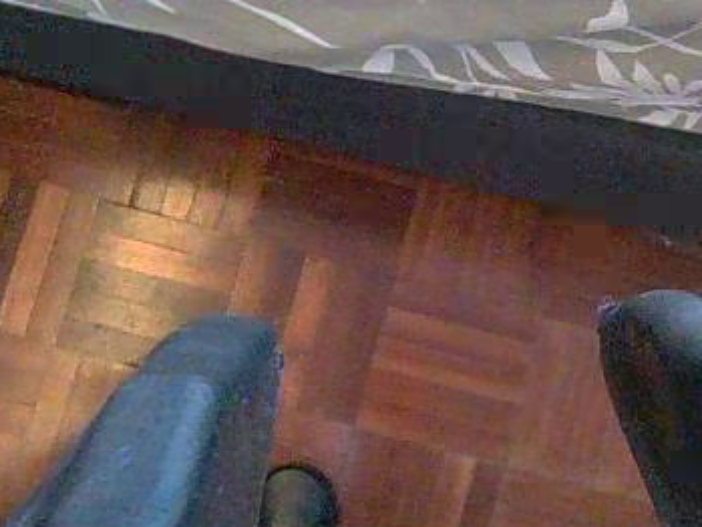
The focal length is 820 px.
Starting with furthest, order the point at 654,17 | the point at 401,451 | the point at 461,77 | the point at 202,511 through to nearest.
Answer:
the point at 401,451, the point at 461,77, the point at 654,17, the point at 202,511

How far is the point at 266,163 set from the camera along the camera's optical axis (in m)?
0.69

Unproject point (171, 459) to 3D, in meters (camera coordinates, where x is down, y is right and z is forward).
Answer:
(0.016, -0.014, 0.065)

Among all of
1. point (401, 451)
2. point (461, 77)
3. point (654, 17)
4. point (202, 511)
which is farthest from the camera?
point (401, 451)

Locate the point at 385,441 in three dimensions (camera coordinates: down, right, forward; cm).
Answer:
(14.9, 2.8, 66.6)

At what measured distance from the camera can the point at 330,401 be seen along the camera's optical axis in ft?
2.20

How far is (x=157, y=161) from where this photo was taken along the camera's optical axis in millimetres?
697

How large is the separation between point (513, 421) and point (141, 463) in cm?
62.9

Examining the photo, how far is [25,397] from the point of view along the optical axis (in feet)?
2.23

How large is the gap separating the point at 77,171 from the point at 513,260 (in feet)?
1.23

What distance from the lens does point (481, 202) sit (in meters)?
0.68

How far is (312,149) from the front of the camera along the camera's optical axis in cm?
69.2

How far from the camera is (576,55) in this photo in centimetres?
33.9

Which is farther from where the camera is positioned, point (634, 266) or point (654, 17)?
point (634, 266)

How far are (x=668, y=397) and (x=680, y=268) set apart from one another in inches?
25.14

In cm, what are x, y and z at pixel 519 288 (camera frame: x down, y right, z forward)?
(2.2, 14.3, 67.4)

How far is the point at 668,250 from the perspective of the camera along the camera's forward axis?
671mm

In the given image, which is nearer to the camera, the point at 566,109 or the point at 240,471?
the point at 240,471

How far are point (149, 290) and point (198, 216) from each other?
0.07 meters

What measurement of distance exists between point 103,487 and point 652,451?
59mm

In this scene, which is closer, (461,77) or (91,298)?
(461,77)

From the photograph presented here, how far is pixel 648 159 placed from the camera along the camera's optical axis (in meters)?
0.44
